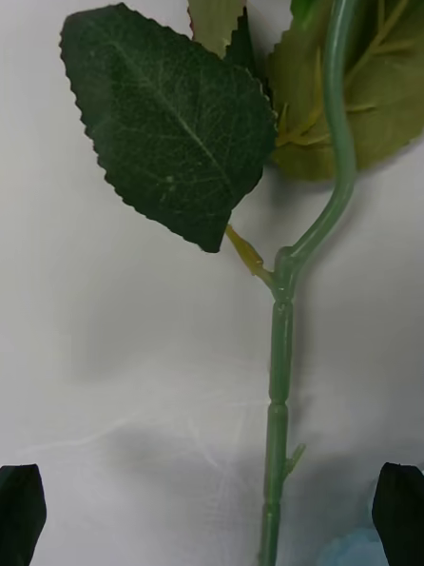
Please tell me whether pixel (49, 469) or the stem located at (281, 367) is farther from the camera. Pixel (49, 469)
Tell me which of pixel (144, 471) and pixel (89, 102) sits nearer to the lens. Pixel (89, 102)
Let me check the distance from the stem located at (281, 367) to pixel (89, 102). 8 cm
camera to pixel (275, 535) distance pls 12 cm
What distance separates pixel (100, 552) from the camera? 15 cm
